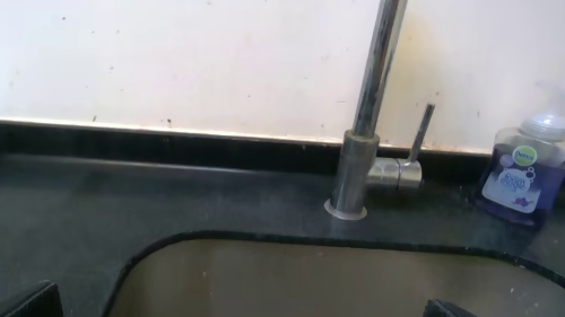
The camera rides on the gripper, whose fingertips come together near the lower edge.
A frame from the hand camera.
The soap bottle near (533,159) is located 45cm from the end effector's fingertips.
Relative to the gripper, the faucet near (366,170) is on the right.
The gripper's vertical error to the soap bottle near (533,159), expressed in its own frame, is 9cm down.
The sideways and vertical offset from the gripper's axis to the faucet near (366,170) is 13cm right and 10cm down.
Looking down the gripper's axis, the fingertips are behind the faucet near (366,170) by 28cm.
